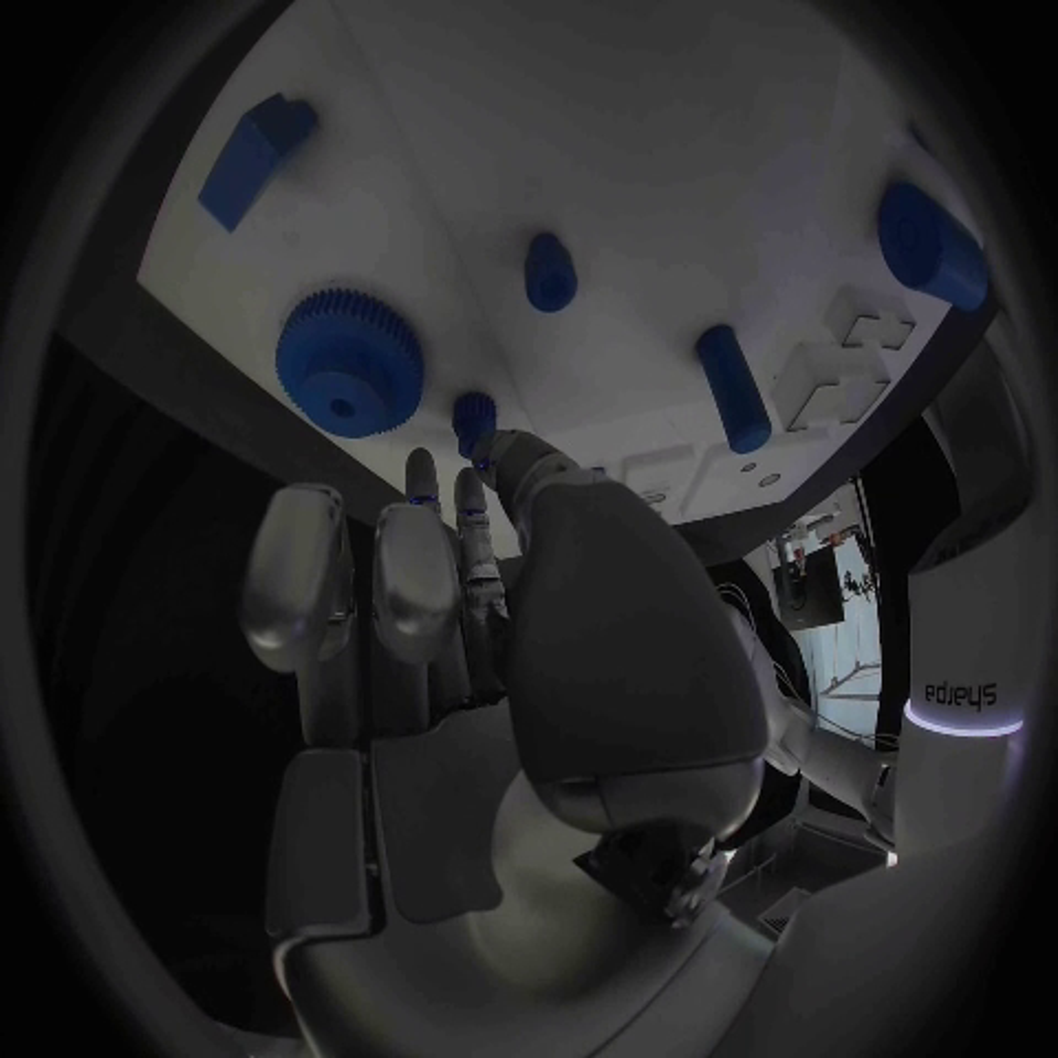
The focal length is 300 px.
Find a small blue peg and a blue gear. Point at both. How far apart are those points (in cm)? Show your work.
Small blue peg: at (474, 417), depth ≈ 13.1 cm
Blue gear: at (351, 355), depth ≈ 8.9 cm
Difference across the image ≈ 4.0 cm
Depth difference = 13.1 − 8.9 = 4.2 cm
Straight-line distance = √(difference across the image² + depth difference²) = √(4.0² + 4.2²) = 5.8 cm
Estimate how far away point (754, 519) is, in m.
0.35
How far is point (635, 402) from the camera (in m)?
0.12
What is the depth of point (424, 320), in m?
0.10
